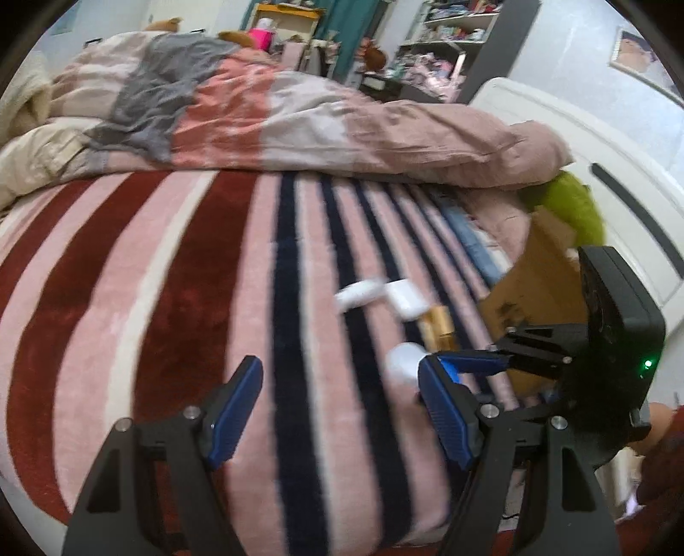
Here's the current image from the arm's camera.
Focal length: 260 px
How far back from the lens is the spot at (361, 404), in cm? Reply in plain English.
The spot at (361, 404) appears at a camera distance of 19.9 centimeters.
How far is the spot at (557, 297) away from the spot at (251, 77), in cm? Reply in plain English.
In the real scene, the spot at (557, 297) and the spot at (251, 77) are separated by 56.9 centimeters, point to point.
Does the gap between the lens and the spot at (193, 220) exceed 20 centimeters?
Yes
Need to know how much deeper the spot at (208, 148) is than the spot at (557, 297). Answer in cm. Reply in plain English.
With the spot at (557, 297) set to zero depth, the spot at (208, 148) sits at 13.3 centimeters.
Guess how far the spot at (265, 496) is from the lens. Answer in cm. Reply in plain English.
The scene depth at the spot at (265, 496) is 12.5 centimeters.
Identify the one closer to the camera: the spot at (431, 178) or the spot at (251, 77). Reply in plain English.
Between the spot at (431, 178) and the spot at (251, 77), the one that comes first in depth is the spot at (251, 77).
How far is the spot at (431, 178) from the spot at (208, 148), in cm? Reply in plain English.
As the crow flies, the spot at (431, 178) to the spot at (208, 148) is 49.5 centimeters.
